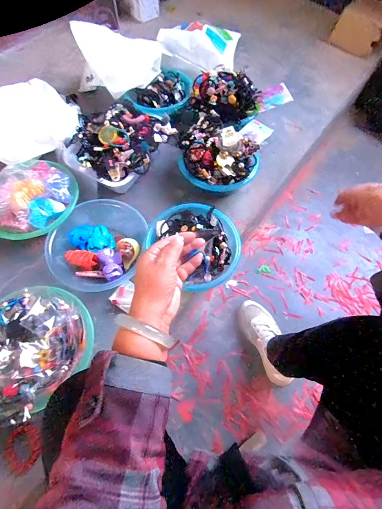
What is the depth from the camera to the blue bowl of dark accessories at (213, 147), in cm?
73.2
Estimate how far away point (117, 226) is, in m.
0.621
